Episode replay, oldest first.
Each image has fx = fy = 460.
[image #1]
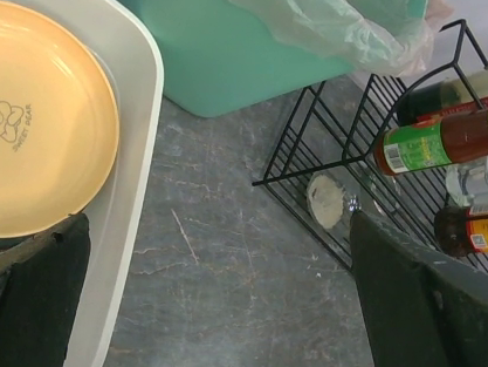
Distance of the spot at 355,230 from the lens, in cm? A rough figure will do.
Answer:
14
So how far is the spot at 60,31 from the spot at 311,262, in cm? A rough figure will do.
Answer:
44
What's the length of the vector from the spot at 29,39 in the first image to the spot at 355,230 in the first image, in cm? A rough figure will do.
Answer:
37
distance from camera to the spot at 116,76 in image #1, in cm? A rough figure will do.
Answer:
45
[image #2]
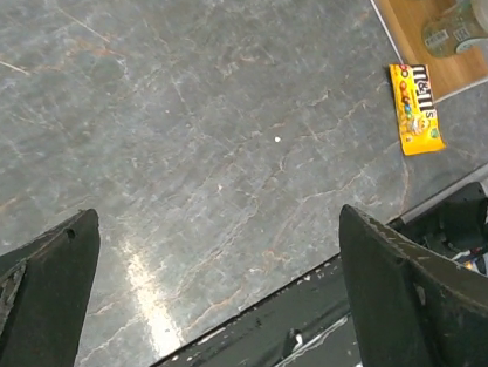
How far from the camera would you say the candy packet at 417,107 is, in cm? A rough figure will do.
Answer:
64
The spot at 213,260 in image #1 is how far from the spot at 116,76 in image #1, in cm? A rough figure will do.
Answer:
23
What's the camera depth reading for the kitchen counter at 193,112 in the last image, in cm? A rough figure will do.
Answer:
49
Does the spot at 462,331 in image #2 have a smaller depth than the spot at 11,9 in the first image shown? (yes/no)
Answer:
yes
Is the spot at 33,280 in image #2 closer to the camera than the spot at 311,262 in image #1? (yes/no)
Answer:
yes
